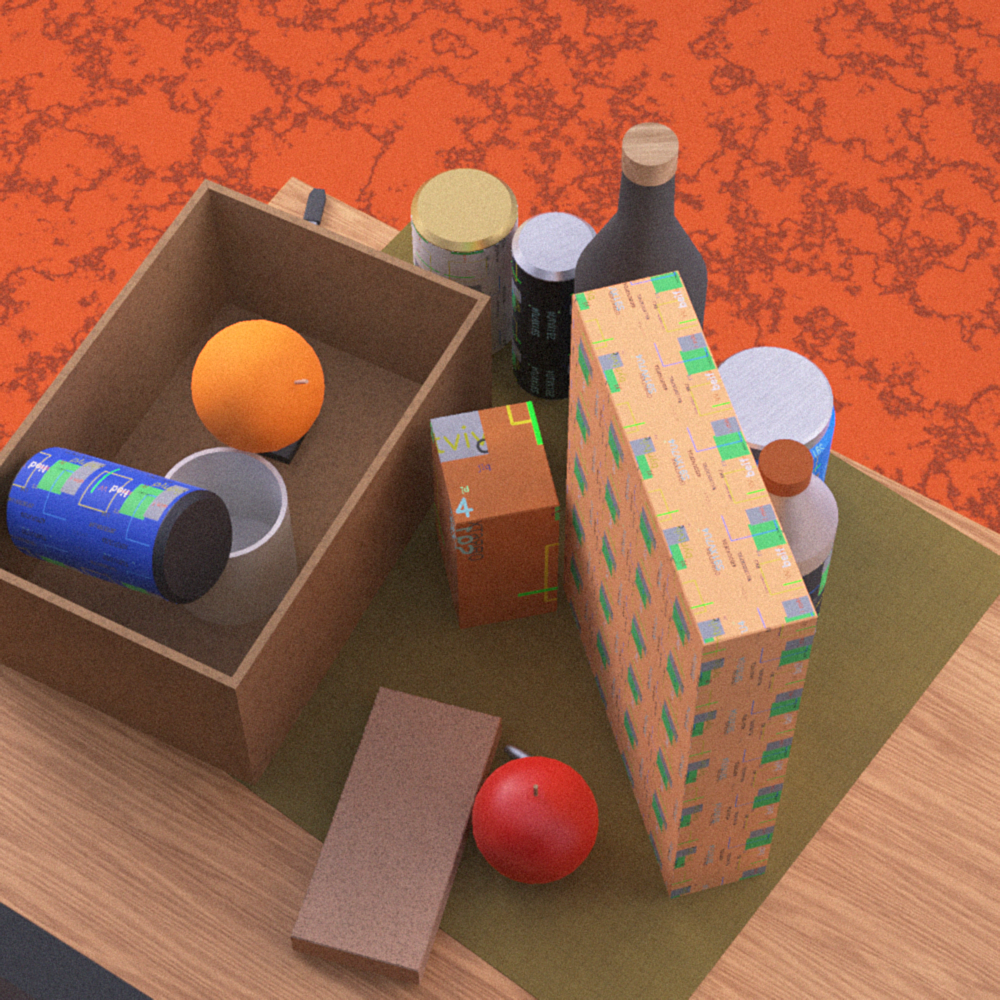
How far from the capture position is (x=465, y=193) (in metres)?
1.54

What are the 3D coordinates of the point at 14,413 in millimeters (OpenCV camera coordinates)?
(-531, -95, 2726)

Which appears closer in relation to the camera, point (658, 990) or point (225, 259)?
point (658, 990)

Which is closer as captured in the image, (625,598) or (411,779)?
(625,598)

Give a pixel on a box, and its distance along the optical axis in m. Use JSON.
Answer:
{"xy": [680, 583], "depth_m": 1.186}

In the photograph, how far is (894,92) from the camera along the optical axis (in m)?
2.97

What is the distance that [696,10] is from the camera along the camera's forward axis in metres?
3.04

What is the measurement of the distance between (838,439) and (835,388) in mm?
67

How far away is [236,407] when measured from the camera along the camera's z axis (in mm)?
1443

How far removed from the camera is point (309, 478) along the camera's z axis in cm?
156.9

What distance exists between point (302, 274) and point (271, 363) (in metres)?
0.14

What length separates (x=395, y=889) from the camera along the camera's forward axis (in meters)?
1.40

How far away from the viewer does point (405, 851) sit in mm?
1412

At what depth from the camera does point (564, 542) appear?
1546 millimetres

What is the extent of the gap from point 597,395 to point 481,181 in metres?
0.31

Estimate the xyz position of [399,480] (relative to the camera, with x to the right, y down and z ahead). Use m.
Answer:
(-0.060, -0.012, 1.478)

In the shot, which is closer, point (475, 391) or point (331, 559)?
point (331, 559)

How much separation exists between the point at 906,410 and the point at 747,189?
0.35m
